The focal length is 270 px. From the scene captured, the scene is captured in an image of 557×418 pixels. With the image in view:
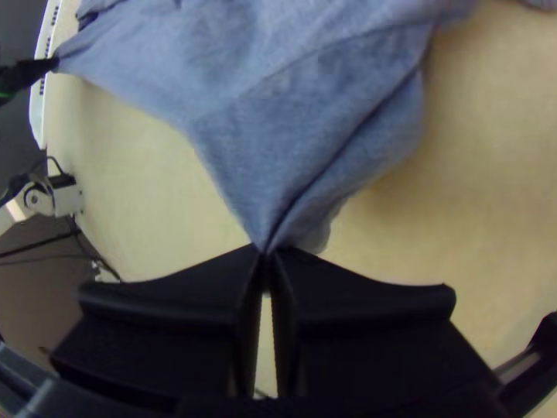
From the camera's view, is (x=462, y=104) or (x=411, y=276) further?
(x=411, y=276)

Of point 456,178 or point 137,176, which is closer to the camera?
point 456,178

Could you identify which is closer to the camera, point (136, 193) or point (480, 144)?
point (480, 144)

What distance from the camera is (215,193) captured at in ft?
0.734

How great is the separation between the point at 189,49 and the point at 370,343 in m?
0.233

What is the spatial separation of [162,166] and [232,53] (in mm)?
138

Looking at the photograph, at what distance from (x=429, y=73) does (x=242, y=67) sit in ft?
0.422

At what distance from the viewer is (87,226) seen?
1.358 feet

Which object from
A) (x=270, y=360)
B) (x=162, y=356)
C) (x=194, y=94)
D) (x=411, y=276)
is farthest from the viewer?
(x=270, y=360)

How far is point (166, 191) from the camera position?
257mm

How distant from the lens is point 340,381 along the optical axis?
0.032m

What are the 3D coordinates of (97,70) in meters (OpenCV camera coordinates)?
(-0.221, -0.161, 0.235)

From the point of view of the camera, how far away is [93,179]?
0.349m

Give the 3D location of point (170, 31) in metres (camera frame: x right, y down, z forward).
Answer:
(-0.099, -0.160, 0.189)

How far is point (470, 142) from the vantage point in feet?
0.404

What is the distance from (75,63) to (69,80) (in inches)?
5.71

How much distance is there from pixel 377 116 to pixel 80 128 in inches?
17.98

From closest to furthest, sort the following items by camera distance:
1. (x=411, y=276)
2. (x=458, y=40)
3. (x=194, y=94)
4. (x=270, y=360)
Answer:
1. (x=458, y=40)
2. (x=411, y=276)
3. (x=194, y=94)
4. (x=270, y=360)

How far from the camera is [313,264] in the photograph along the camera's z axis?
0.075m

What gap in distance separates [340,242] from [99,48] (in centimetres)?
34.4

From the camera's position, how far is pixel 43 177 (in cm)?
35.5

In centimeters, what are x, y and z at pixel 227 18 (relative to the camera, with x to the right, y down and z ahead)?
(-4.0, -14.6, 16.5)

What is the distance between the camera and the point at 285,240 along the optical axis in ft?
0.331
